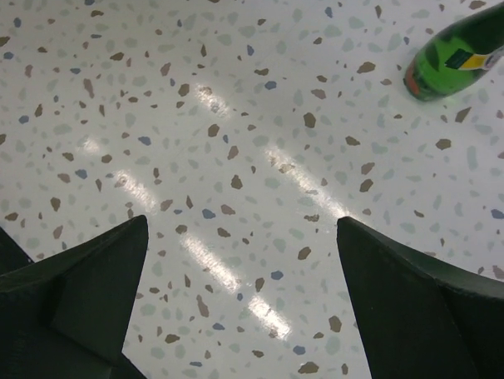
Going 9 centimetres along the direction the fingers point: short of the green bottle still? Return a boolean.
True

Compared with the jaws, is the green bottle on the left or the right?
Right

